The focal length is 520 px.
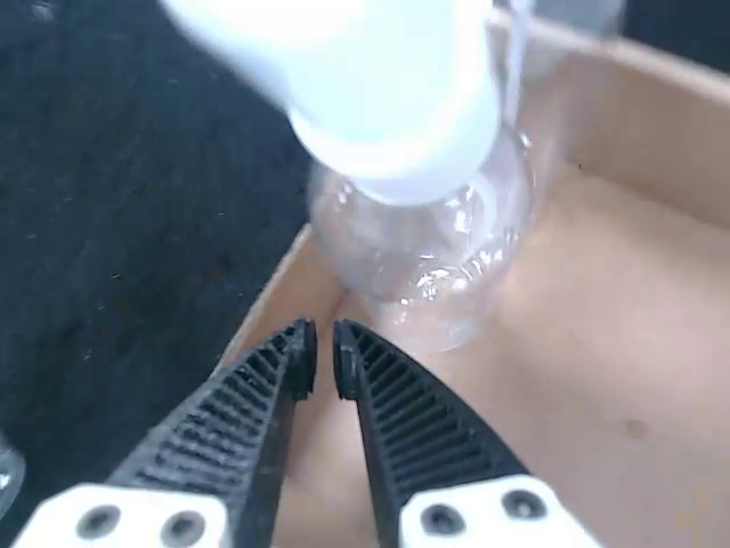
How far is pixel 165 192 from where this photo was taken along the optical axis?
203 mm

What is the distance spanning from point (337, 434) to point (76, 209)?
0.448 ft

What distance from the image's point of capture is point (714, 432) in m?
0.152

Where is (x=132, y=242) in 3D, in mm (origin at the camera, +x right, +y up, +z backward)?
(-86, 10, -200)

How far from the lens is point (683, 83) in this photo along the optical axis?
129 mm

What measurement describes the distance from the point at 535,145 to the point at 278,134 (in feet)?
0.311

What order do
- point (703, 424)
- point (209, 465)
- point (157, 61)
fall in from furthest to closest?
point (157, 61), point (703, 424), point (209, 465)

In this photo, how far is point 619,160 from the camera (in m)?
0.164

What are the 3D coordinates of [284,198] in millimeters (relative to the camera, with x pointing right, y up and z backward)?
(-27, 27, -194)

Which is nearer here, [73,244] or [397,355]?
[397,355]

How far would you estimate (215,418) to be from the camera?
0.320 feet

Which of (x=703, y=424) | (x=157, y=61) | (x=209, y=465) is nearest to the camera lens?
(x=209, y=465)

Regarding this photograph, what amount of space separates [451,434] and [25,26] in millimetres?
264

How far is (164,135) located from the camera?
209 millimetres

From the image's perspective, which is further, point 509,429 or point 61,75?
point 61,75

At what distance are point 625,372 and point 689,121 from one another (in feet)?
0.245

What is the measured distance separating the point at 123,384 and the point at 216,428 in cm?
10.9

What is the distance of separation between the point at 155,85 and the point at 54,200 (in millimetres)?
63

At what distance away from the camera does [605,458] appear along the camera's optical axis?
155mm

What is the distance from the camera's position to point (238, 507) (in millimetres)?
79

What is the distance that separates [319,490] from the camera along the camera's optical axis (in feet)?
0.544

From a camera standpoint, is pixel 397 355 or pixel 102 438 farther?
pixel 102 438

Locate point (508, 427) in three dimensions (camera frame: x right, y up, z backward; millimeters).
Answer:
(47, -49, -162)
